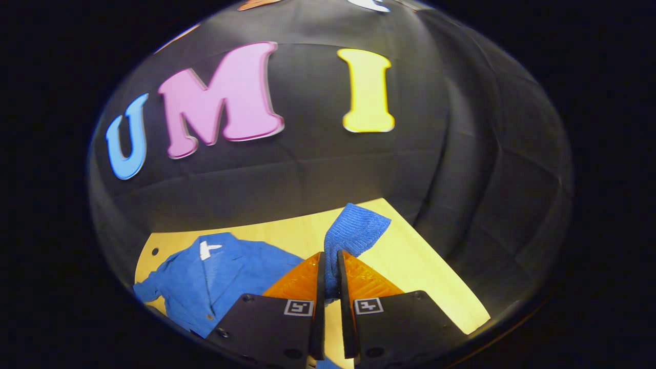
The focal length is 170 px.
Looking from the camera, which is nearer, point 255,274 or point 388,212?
point 255,274

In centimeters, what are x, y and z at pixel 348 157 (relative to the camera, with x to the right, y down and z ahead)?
(5.7, -10.6, 47.0)

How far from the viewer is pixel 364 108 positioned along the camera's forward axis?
38.6 centimetres

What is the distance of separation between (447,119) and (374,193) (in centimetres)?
47.4

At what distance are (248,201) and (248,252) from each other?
0.184m

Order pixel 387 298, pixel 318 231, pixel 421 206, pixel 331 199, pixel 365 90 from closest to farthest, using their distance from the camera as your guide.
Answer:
pixel 387 298 < pixel 365 90 < pixel 318 231 < pixel 331 199 < pixel 421 206

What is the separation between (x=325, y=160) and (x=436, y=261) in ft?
1.461

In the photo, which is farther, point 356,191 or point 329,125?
point 356,191

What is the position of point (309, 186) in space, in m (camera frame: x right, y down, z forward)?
(-0.062, -0.007, 0.503)

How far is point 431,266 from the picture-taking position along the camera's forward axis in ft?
1.012

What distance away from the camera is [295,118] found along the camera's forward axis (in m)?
0.360

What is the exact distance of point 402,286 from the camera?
0.280m

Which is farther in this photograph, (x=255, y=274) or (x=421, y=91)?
(x=421, y=91)

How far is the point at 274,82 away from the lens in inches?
11.35

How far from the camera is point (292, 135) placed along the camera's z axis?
387mm

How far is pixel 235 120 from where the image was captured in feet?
1.040

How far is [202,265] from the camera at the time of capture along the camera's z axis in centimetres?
33.4

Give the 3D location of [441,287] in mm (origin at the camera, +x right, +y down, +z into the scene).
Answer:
(260, 260, 244)

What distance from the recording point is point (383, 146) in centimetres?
47.6

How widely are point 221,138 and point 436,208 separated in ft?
2.913

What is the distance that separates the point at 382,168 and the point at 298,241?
38.0 centimetres

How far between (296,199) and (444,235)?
743mm

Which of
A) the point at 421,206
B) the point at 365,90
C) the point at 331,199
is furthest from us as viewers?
the point at 421,206
